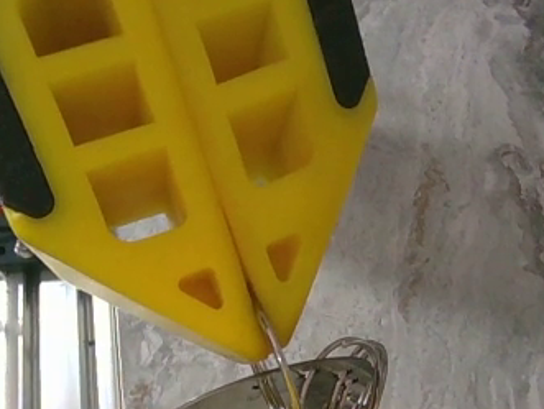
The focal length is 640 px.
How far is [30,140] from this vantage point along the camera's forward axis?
0.078 m

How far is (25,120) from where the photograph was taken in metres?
0.077

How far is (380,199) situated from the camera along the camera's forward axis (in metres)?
0.420

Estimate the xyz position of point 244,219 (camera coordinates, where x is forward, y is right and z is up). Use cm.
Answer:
(8.5, -0.4, -0.2)

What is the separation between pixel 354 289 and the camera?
1.250ft

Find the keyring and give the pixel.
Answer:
(285, 395)

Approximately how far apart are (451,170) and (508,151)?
0.048 meters

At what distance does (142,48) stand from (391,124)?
391mm

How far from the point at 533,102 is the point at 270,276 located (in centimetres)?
44.7

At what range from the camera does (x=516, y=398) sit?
0.352 metres

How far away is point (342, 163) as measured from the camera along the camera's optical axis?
9.0cm

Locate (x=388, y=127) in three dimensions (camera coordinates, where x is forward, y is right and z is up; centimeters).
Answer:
(45.5, 8.1, 5.3)

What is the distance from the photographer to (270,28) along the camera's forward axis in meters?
0.089

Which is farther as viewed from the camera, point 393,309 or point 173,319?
point 393,309

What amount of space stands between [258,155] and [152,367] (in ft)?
0.894

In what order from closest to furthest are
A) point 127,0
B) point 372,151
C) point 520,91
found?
point 127,0
point 372,151
point 520,91

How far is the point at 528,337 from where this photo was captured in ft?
1.225

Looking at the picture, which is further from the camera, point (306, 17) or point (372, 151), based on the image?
point (372, 151)
